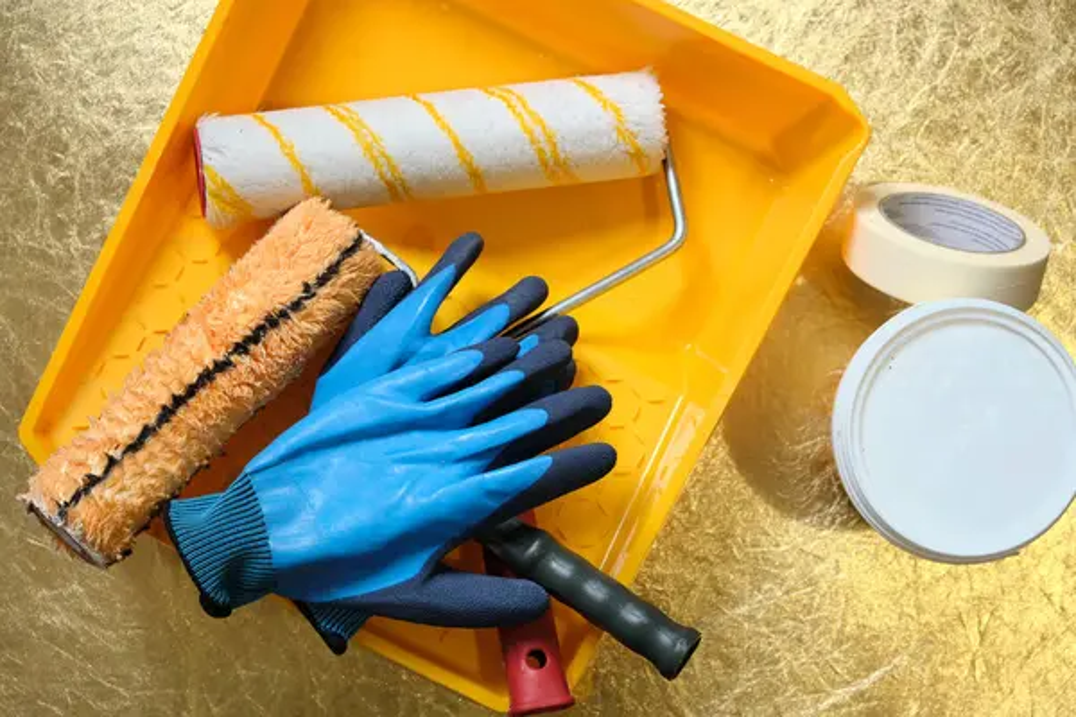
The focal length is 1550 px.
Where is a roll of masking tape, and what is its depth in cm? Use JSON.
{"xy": [944, 246], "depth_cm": 85.5}
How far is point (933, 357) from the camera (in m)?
0.847
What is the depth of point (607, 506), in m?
0.876
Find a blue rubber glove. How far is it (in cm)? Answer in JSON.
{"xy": [399, 493], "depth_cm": 77.1}
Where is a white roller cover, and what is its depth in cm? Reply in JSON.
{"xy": [431, 144], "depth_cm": 83.8}
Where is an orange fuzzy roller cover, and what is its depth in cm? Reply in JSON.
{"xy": [207, 382], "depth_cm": 78.4}
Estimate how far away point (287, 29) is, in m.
0.885
